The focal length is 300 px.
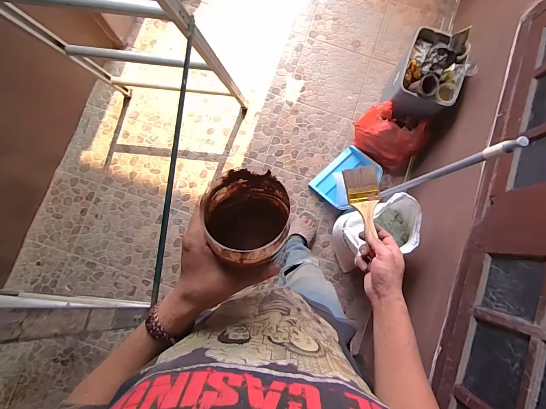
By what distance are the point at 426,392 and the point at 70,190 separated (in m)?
1.69

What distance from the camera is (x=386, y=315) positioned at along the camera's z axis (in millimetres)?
466

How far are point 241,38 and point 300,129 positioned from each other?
592mm

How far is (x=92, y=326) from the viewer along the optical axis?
443 mm

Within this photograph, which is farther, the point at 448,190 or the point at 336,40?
the point at 336,40

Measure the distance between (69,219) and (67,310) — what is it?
1370mm

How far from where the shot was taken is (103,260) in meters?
1.47

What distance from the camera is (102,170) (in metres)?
1.53

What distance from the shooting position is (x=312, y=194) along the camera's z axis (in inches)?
57.55

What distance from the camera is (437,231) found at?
1049 mm

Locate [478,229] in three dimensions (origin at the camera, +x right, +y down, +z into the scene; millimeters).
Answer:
(586, 72, 864)

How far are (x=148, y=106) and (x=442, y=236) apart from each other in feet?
4.73

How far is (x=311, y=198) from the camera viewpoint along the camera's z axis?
1462 mm

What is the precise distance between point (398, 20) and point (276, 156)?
995 millimetres

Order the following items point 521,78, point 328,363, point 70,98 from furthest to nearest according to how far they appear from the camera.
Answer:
point 70,98, point 521,78, point 328,363

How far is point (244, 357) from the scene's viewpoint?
0.29 meters

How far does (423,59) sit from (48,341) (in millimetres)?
2146

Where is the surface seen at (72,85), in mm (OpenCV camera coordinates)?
(-940, -557, 1419)

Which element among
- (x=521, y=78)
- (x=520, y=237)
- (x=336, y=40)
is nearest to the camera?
(x=520, y=237)

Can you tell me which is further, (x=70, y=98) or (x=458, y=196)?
(x=70, y=98)

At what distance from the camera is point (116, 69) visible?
1.59 metres

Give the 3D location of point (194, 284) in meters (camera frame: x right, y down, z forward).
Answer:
(-0.085, 0.086, 0.324)

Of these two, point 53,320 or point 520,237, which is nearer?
point 53,320
